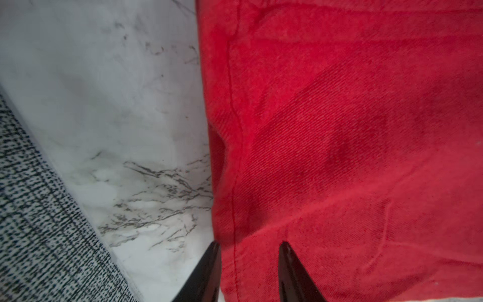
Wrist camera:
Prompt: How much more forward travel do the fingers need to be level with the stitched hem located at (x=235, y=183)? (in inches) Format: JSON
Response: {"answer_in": 0.9}

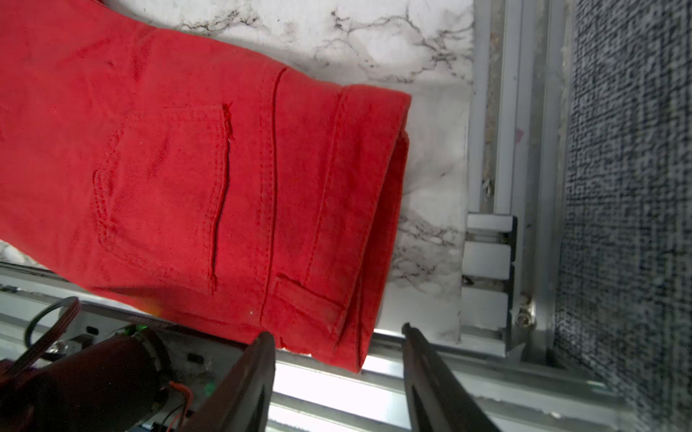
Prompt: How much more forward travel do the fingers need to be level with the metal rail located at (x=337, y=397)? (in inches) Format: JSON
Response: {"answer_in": 1.4}

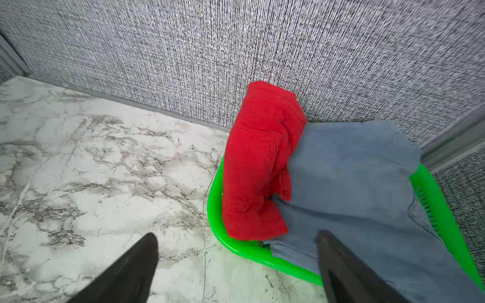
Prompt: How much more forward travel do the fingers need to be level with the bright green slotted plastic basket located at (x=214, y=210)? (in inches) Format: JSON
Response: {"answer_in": 4.9}

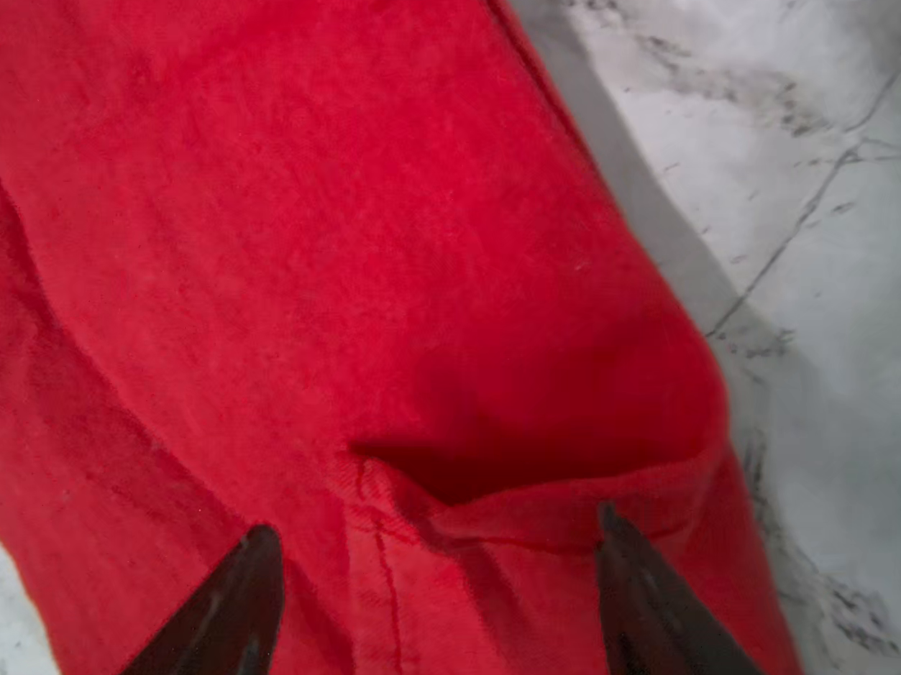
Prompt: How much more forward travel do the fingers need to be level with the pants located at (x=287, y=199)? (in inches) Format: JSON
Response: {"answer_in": 2.5}

